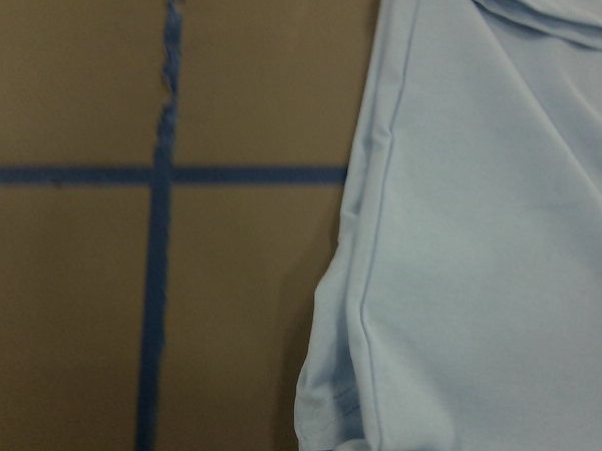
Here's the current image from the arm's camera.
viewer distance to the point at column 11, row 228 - 21.5 cm
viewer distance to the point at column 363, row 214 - 22.1 cm
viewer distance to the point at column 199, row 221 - 21.9 cm
